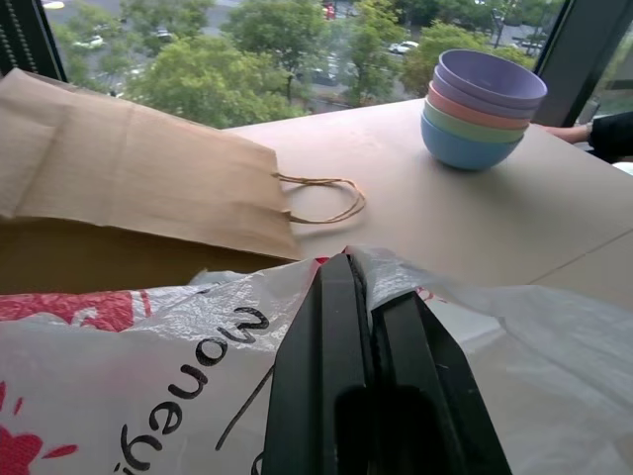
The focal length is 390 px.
Could you check which is nearer to the camera, the brown paper bag at (138, 177) or the point at (473, 91)? Reply in plain English. -> In this photo, of the brown paper bag at (138, 177) and the point at (473, 91), the one closer to the camera is the brown paper bag at (138, 177).
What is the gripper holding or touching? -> A white plastic bag with printing
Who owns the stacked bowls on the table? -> I can't tell who owns the bowls from the photo.
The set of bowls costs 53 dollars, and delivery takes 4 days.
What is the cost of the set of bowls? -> 53 dollars
The point at (226, 221) and the point at (328, 193): how much farther off is the second one? Reply in plain English. -> Depth-wise, the point at (328, 193) exceeds the point at (226, 221) by 10.8 cm.
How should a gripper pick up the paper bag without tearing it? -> Grip both twisted handles together and lift slowly.
